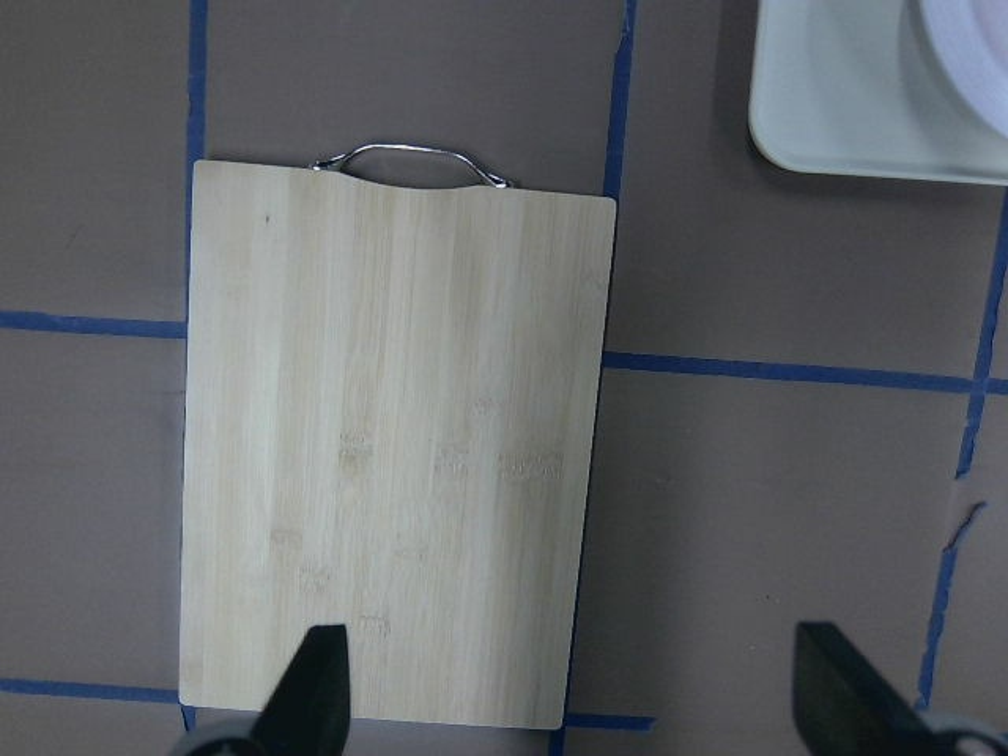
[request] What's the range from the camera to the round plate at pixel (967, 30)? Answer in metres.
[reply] 0.42 m
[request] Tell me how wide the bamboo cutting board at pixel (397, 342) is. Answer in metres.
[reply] 0.24 m
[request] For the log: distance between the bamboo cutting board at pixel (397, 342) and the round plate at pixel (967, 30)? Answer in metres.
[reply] 0.38 m
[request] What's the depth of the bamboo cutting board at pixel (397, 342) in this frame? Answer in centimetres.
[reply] 43 cm
